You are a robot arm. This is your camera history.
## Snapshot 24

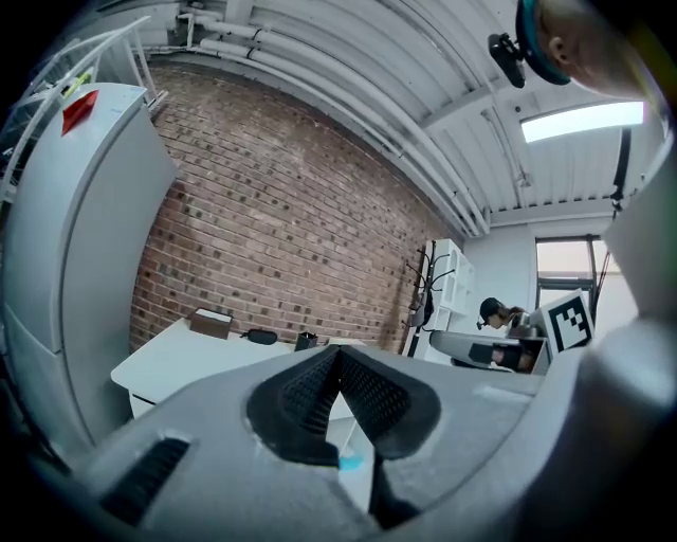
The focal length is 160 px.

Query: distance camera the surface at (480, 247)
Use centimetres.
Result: 203.2cm.
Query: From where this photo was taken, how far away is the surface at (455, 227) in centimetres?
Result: 217.2cm.
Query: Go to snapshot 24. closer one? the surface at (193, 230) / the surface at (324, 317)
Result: The surface at (193, 230).
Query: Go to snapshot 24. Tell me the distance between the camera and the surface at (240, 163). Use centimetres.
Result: 78.9cm.
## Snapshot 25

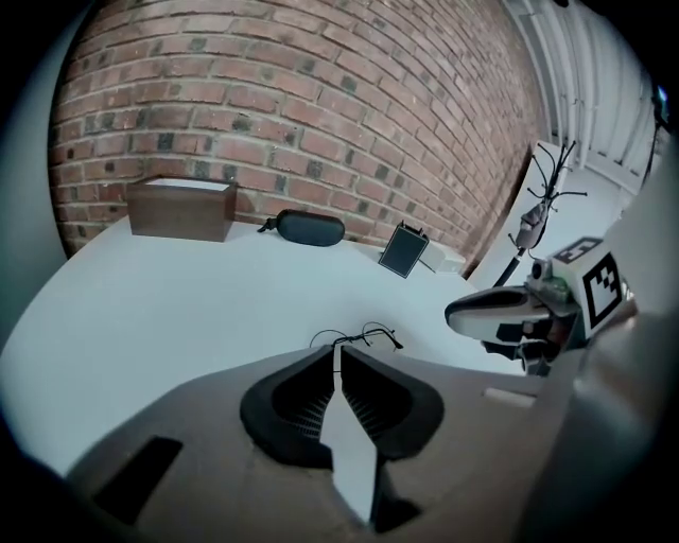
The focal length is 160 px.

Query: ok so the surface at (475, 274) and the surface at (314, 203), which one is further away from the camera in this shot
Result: The surface at (475, 274).
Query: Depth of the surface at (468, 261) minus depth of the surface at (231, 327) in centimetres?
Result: 89.4cm.
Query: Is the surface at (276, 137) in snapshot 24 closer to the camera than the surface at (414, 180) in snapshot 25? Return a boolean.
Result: False
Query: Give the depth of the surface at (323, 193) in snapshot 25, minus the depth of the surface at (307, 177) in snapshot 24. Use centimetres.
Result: -60.2cm.
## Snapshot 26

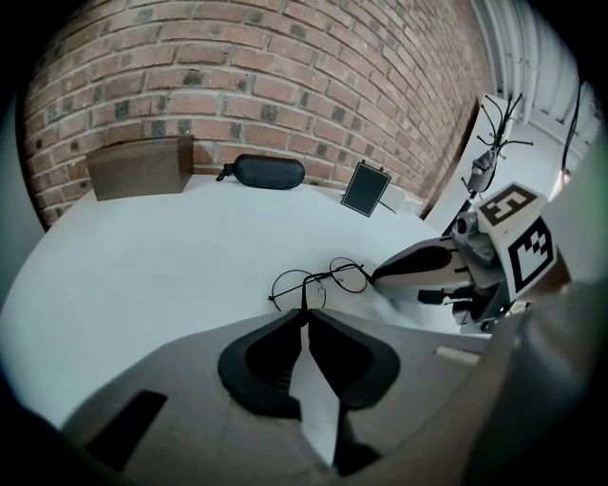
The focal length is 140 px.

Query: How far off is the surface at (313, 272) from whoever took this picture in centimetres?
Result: 16.9cm.
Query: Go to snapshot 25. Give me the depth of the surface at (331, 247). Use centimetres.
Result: 41.2cm.
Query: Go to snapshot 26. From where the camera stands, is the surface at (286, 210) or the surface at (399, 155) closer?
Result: The surface at (286, 210).
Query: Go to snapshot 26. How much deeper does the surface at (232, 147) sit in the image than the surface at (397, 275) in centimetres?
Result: 15.5cm.
